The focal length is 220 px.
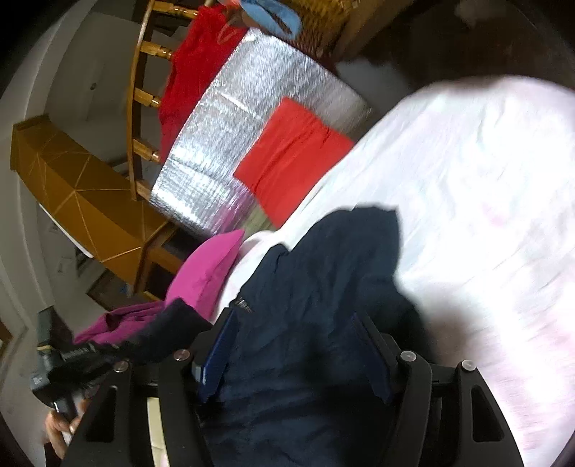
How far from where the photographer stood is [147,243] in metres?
0.808

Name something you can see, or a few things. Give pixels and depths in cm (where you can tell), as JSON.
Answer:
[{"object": "wooden cabinet", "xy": [82, 201]}, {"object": "white sheet", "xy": [467, 186], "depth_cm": 15.1}, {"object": "silver foil mat", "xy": [233, 129], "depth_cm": 71.0}, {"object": "folded red cloth", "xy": [291, 158], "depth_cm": 61.8}, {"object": "wooden chair", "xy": [140, 93], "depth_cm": 62.7}, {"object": "dark navy garment", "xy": [323, 280]}]

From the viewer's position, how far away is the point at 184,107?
648mm

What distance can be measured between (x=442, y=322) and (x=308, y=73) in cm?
79.4

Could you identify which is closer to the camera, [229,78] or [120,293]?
[229,78]

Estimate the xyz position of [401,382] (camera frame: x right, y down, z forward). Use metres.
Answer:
(0.038, 0.046, 0.061)

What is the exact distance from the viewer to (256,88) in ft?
2.013

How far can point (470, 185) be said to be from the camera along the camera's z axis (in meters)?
0.148

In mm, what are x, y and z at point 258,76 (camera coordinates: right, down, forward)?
(-118, -609, 584)

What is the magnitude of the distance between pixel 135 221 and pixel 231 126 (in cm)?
61.1

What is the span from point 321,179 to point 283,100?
353 millimetres

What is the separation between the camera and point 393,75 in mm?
534

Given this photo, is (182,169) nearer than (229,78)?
No

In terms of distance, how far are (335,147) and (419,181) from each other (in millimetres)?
375

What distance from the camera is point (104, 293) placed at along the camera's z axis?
305.9 centimetres

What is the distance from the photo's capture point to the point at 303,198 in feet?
1.915

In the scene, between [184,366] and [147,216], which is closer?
[184,366]

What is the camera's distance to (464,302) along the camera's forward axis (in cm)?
11.2
